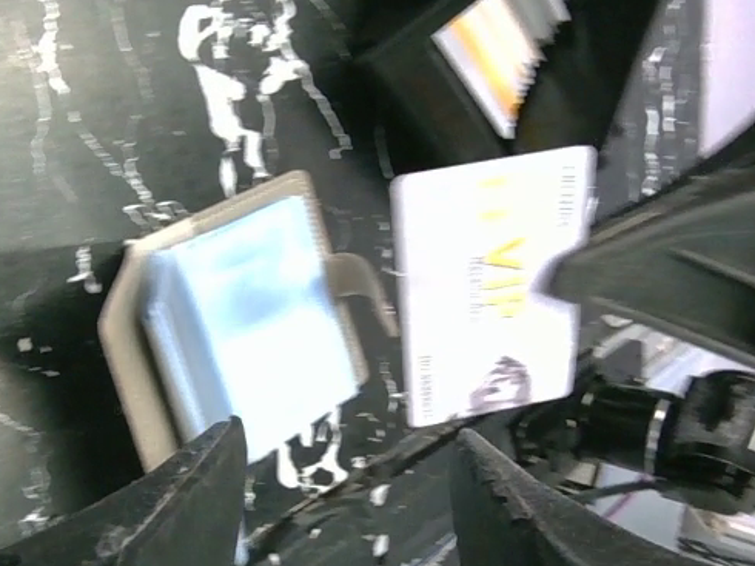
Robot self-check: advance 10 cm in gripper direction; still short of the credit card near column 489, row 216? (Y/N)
N
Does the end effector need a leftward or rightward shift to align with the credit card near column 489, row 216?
right
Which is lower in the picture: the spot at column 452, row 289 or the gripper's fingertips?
the gripper's fingertips
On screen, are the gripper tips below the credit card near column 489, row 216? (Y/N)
Y
